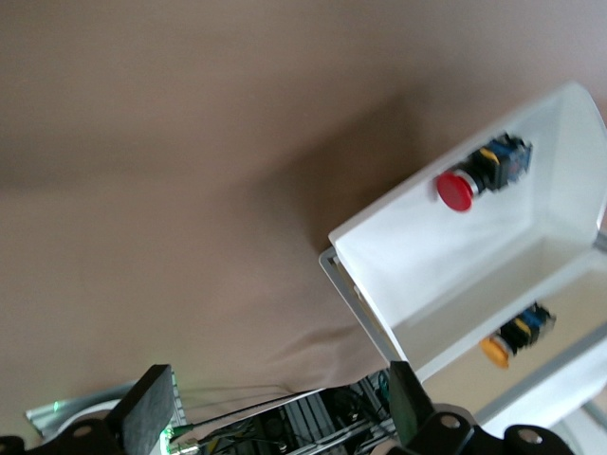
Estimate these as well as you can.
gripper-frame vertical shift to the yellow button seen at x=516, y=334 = 2.8 inches down
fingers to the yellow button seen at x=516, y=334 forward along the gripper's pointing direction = 9.0 inches
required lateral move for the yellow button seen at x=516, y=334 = Right
